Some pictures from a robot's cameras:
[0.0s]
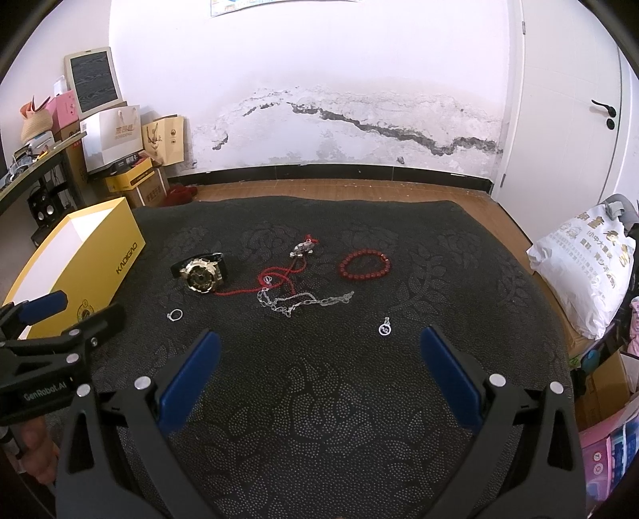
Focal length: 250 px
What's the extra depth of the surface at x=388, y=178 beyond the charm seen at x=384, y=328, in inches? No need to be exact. 51
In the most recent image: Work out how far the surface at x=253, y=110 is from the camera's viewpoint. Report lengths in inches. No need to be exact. 50
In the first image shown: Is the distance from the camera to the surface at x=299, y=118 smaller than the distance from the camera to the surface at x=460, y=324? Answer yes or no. no
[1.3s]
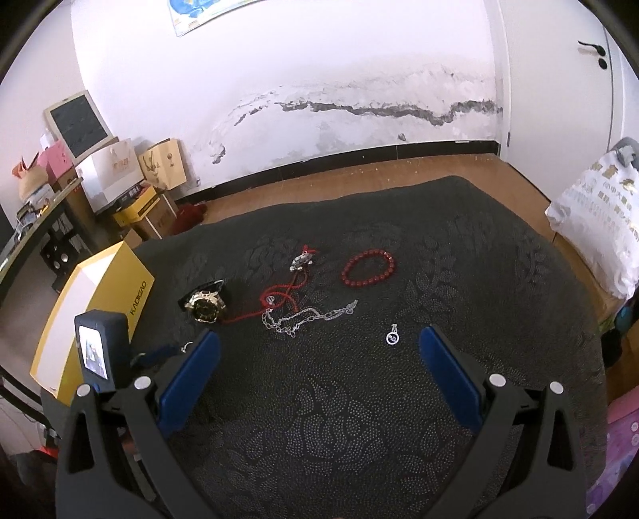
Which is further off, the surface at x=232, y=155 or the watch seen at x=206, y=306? surface at x=232, y=155
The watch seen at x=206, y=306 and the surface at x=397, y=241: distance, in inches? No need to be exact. 11
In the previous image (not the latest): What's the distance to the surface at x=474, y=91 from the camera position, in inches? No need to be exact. 42
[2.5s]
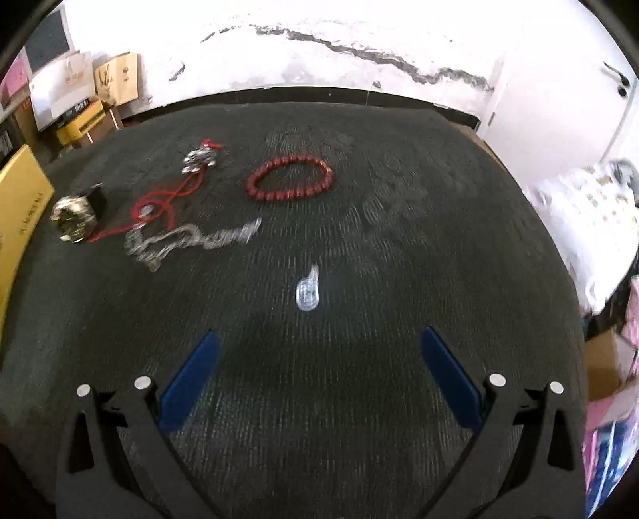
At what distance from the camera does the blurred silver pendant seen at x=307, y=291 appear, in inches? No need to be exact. 6
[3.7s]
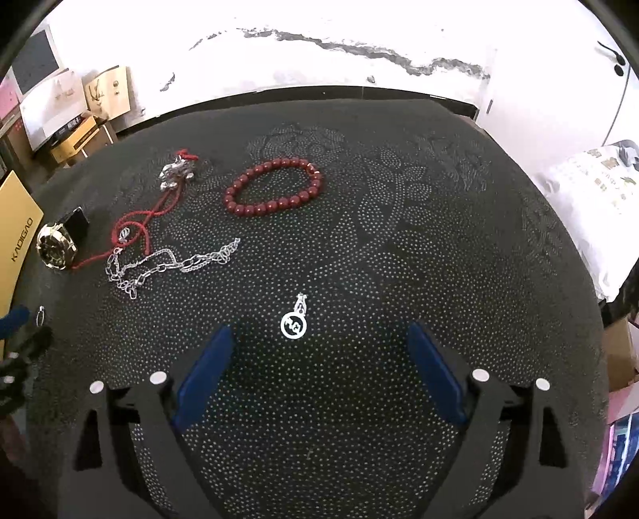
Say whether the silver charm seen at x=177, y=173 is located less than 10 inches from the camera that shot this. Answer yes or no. yes
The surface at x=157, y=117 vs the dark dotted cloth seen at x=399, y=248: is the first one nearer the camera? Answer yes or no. no
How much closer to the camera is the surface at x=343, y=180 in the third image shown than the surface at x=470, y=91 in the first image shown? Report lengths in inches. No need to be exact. 34
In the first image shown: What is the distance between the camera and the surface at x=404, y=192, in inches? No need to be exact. 57
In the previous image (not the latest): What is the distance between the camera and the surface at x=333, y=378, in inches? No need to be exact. 5
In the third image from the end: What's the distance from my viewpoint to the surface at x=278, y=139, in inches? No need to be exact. 55
